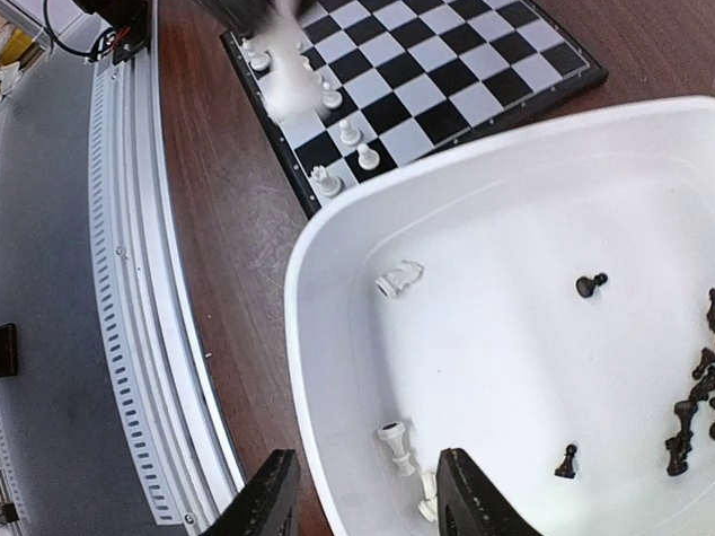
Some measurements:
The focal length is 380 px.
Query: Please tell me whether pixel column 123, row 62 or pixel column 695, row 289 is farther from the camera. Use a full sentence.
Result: In terms of distance to the camera, between pixel column 123, row 62 and pixel column 695, row 289 the larger belongs to pixel column 123, row 62.
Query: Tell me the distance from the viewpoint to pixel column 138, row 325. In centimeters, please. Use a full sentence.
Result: Relative to the camera, pixel column 138, row 325 sits at a depth of 32.5 cm.
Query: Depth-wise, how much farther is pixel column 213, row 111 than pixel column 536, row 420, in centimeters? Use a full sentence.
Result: Relative to the camera, pixel column 213, row 111 is deeper than pixel column 536, row 420 by 12.1 cm.
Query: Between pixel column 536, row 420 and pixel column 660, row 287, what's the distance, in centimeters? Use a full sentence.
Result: The distance of pixel column 536, row 420 from pixel column 660, row 287 is about 13.6 cm.
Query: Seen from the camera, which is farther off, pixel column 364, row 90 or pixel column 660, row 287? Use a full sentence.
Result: When pixel column 364, row 90 and pixel column 660, row 287 are compared by camera distance, the farther is pixel column 364, row 90.
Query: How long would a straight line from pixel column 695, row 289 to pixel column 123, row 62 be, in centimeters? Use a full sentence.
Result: The distance separating pixel column 695, row 289 and pixel column 123, row 62 is roughly 70.0 cm.
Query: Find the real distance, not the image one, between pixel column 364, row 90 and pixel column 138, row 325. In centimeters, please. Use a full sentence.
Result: From pixel column 364, row 90 to pixel column 138, row 325 it is 29.8 cm.
